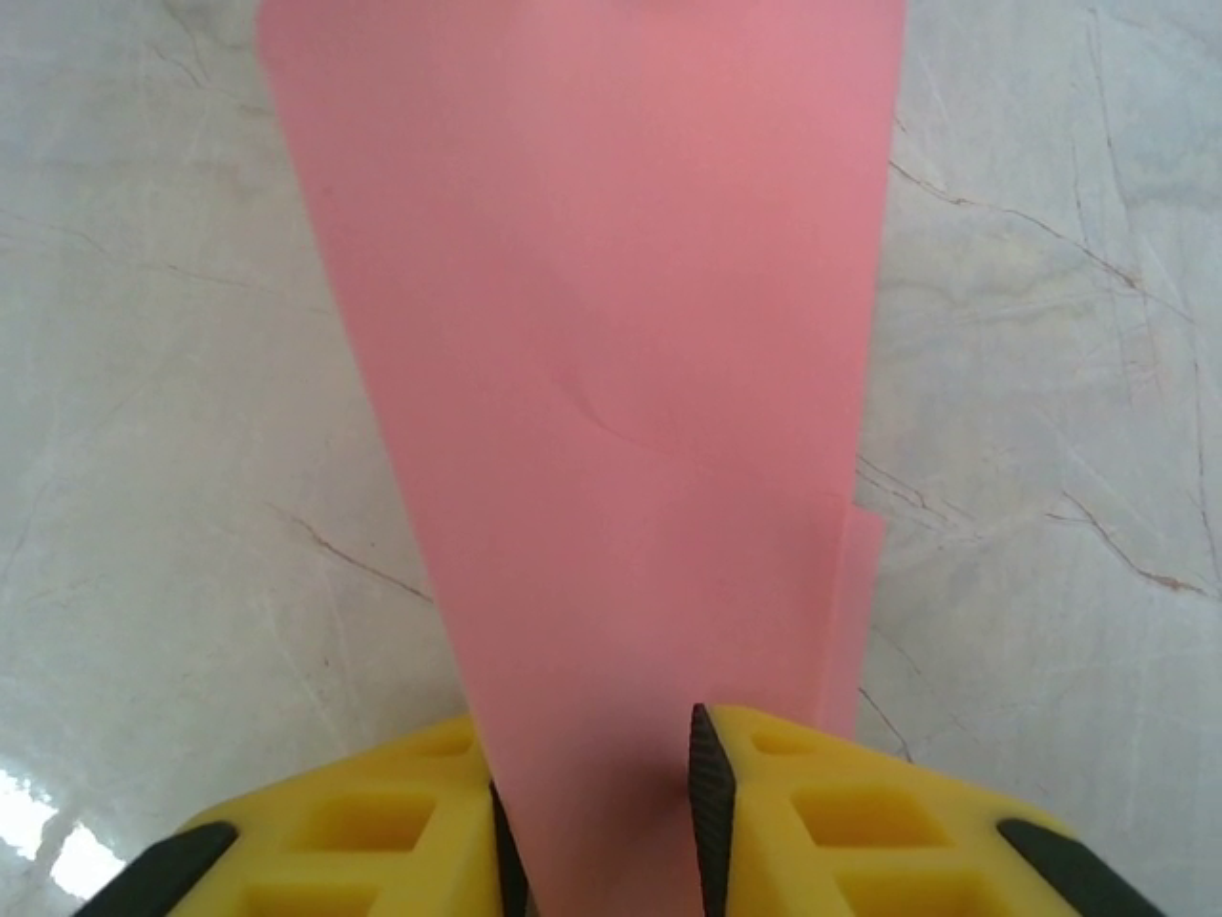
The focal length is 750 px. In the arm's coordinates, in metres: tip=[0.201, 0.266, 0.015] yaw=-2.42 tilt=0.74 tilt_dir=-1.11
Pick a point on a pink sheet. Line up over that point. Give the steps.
Pink sheet: pixel (596, 214)
Where the gripper would land: (614, 744)
Offset right in the picture ≈ -0.002 m
Offset up in the picture ≈ 0.075 m
Picture right, in the arm's axes = (cos(yaw), sin(yaw)) = (cos(-2.42), sin(-2.42)) = (-0.751, -0.661)
Picture up, in the arm's axes = (-sin(yaw), cos(yaw)) = (0.661, -0.751)
Move = offset right × picture right + offset up × picture up = -0.002 × (-0.751, -0.661) + 0.075 × (0.661, -0.751) = (0.051, -0.055) m
New position = tip + move = (0.201, 0.266) + (0.051, -0.055) = (0.252, 0.211) m
Length of the move = √(0.051² + (-0.055)²) = 0.075 m
Lined up already (within 0.02 m)? 0.075 ≥ 0.02, so no
